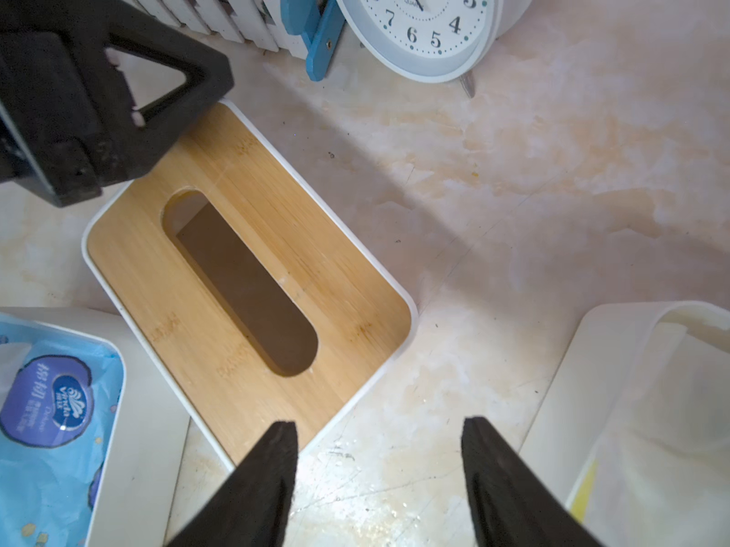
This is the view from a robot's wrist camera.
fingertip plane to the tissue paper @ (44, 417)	5.0 centimetres
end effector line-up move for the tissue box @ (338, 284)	left: 1.8 centimetres, up: 1.5 centimetres
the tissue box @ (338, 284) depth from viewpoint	15.0 centimetres
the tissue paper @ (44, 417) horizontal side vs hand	left
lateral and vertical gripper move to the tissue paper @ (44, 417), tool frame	left: 17.8 centimetres, down: 5.2 centimetres
